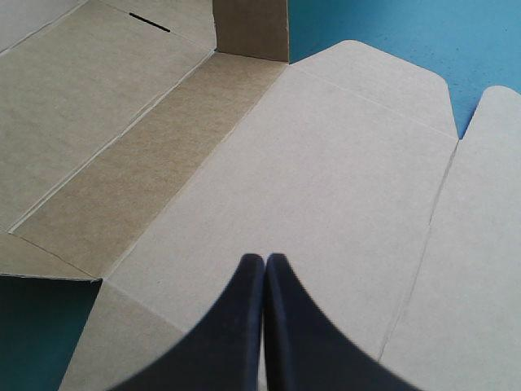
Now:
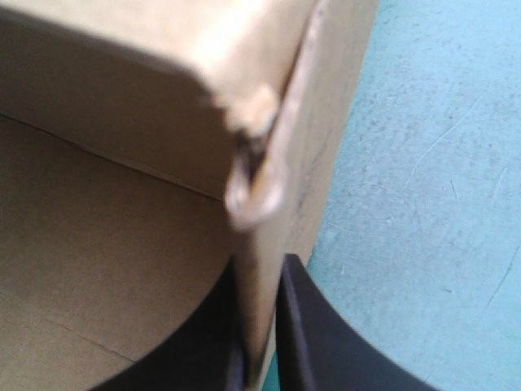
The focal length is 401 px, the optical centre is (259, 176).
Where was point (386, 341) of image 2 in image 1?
[322, 168]
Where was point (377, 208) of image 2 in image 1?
[325, 110]
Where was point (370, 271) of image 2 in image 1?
[317, 138]
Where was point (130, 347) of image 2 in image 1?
[169, 159]
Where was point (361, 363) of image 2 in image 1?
on the gripper
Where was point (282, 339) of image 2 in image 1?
on the gripper
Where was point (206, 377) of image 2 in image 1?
on the gripper
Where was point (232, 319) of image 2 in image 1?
on the gripper
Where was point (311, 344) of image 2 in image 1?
on the gripper
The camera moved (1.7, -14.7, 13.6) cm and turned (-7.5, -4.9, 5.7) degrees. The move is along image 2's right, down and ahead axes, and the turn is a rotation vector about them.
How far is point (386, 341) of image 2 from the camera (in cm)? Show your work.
Same point in image 1: (322, 168)
Lens distortion: small
Without the rotation = (322, 168) rotated by (7.5, 4.9, -5.7) degrees = (355, 106)
Shift in y = 106 − 341 = -235 px
Pixels from centre = 106 − 176 = -70 px
Depth = (focal length × move down − pixels from centre × move ahead) ÷ shift = (401 × (-14.7) − (-70) × 13.6) ÷ (-235) = (-5894.7 − (-952)) ÷ (-235) = -4942.7 ÷ (-235) = 21.0 cm
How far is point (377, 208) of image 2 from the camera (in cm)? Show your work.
Same point in image 1: (325, 110)
Lens distortion: small
Without the rotation = (325, 110) rotated by (7.5, 4.9, -5.7) degrees = (354, 45)
Shift in y = 45 − 208 = -163 px
Pixels from centre = 45 − 176 = -131 px
Depth = (focal length × move down − pixels from centre × move ahead) ÷ shift = (401 × (-14.7) − (-131) × 13.6) ÷ (-163) = (-5894.7 − (-1781.6)) ÷ (-163) = -4113.1 ÷ (-163) = 25.2 cm
